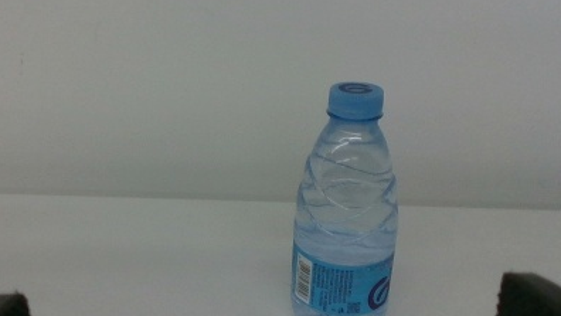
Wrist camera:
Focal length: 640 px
The depth of point <369, 214> is 14.7 inches.
The camera depth at point <208, 247> is 21.2 inches.
From the lens, point <88, 295> is about 18.3 inches away.
The estimated depth of point <186, 136> from the camera is 25.3 inches.
The estimated depth of point <356, 294> from the camera is 15.2 inches.
The depth of point <64, 243> is 20.9 inches.
The distance between the lens and point <541, 223> is 23.5 inches.
